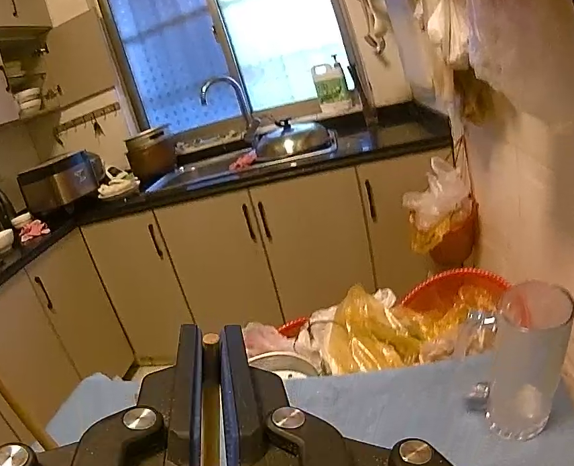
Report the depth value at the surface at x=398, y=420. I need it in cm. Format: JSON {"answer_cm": 42.5}
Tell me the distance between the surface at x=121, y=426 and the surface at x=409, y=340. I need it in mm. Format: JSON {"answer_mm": 779}
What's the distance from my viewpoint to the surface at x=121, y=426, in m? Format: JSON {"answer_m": 0.071}
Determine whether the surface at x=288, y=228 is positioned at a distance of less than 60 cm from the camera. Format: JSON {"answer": false}
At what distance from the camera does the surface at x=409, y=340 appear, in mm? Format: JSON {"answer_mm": 777}
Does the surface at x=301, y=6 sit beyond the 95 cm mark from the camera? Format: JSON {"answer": true}
